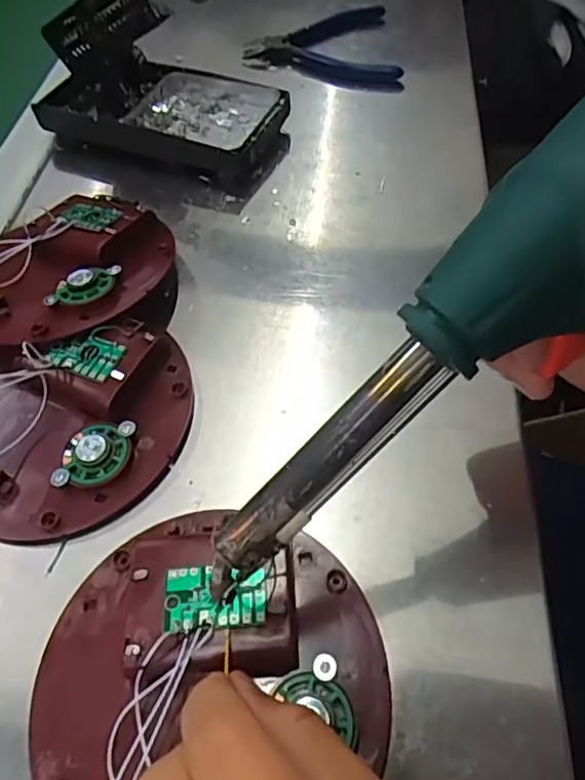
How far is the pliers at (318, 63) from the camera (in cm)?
47.5
